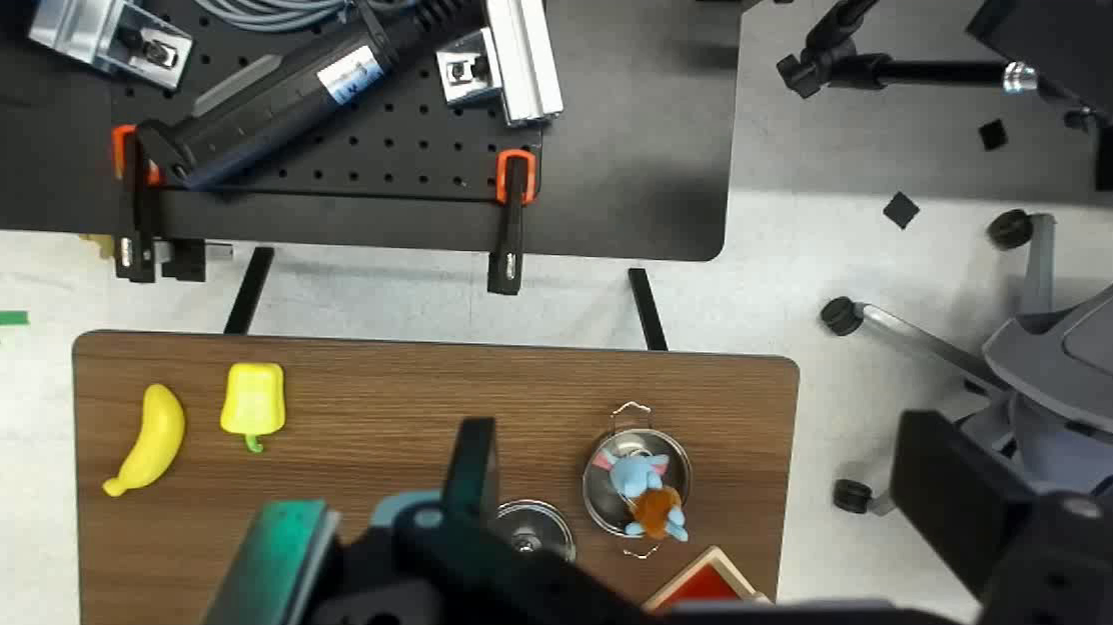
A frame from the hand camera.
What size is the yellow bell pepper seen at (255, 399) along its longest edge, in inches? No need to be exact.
I'd put the yellow bell pepper seen at (255, 399) at 3 inches.
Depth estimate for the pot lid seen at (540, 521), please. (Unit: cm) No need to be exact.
Its depth is about 67 centimetres.
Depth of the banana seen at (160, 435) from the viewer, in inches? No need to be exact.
24 inches from the camera.
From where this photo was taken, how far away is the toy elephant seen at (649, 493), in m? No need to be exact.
Maybe 0.66 metres.
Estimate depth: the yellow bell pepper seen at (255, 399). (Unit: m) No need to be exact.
Around 0.60 metres.
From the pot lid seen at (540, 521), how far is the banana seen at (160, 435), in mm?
They're about 327 millimetres apart.
